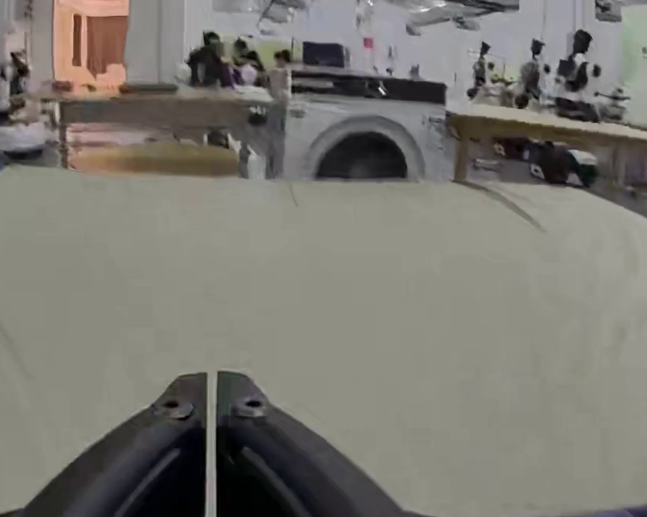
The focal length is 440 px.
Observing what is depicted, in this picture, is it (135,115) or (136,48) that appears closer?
(135,115)

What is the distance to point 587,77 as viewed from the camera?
3.738 meters

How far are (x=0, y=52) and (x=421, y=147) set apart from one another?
561.8cm

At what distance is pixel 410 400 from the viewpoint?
1.241 feet

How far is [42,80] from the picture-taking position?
5.074 m

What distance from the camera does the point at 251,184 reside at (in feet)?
3.267

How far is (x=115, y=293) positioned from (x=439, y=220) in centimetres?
61.1

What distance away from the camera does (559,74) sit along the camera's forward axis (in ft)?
13.167

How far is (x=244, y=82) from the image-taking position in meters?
2.663

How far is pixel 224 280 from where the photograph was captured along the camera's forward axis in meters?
0.530

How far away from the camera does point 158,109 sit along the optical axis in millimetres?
1394

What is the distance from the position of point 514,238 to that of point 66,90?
1.614 metres

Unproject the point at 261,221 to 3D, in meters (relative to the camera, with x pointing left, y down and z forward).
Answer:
(0.106, -0.062, 0.748)

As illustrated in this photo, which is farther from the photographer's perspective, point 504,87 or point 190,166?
point 504,87

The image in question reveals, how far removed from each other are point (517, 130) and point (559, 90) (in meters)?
3.376

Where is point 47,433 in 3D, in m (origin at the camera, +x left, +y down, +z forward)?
(0.187, 0.137, 0.262)

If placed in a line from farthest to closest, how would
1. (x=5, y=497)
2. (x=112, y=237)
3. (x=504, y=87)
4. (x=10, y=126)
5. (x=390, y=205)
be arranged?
(x=504, y=87)
(x=10, y=126)
(x=390, y=205)
(x=112, y=237)
(x=5, y=497)

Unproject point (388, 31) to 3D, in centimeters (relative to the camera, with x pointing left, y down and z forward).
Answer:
(-139.9, -409.1, 747.4)

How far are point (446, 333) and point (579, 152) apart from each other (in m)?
4.555

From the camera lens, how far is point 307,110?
1.398m

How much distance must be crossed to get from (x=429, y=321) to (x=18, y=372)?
0.421 meters

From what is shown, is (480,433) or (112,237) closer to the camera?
(480,433)

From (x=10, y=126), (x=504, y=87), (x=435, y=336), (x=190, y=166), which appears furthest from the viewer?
(x=504, y=87)
